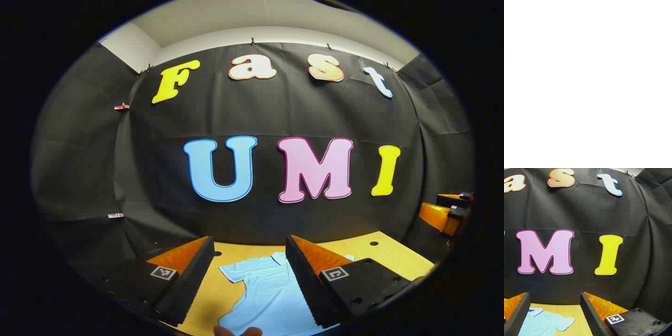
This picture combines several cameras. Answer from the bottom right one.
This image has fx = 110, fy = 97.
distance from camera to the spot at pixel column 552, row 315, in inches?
Roughly 20.7in.
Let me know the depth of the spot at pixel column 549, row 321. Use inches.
Roughly 17.7in.
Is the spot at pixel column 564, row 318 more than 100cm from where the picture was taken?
Nope
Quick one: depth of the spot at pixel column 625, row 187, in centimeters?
It's 64.7cm away.
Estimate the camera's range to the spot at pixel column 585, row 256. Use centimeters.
I'd estimate 65.1cm.
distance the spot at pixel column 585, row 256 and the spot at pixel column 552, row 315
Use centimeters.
Looks like 48.8cm.
